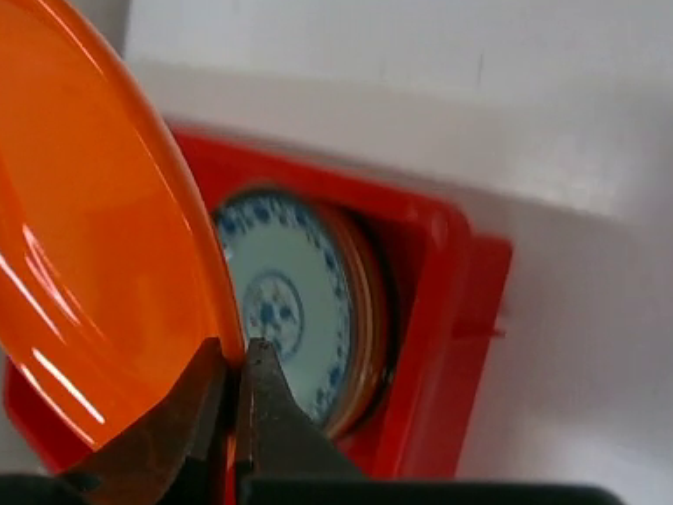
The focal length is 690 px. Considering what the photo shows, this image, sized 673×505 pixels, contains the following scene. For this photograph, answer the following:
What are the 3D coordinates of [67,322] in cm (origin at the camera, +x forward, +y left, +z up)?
(21.0, 8.5, -2.2)

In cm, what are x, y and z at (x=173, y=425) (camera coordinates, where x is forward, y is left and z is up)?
(9.2, 2.2, -2.4)

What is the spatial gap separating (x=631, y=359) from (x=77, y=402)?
22.4cm

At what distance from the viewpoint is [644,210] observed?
29.7 centimetres

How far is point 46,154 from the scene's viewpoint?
188mm

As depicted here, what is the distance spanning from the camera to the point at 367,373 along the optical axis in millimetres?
341

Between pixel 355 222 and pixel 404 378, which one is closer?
pixel 404 378

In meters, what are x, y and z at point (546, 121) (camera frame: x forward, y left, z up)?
(0.327, -0.095, 0.060)

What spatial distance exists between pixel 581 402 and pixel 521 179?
0.346 feet

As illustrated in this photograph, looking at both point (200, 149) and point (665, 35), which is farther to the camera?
point (200, 149)

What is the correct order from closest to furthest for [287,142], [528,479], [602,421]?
1. [602,421]
2. [528,479]
3. [287,142]

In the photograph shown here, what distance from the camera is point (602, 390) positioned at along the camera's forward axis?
0.307 meters

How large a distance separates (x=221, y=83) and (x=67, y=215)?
0.326 m

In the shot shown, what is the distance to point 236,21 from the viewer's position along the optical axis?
0.485m

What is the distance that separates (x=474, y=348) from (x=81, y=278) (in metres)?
0.194

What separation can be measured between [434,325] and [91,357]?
133mm

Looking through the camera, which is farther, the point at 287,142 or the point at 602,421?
the point at 287,142

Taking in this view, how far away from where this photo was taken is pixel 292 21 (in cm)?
44.5

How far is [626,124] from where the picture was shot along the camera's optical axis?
302 millimetres

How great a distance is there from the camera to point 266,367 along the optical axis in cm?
11.9

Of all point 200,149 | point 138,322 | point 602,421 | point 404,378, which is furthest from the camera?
point 200,149

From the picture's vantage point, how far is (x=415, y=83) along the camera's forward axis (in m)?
0.378

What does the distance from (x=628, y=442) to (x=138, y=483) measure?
27.5 centimetres
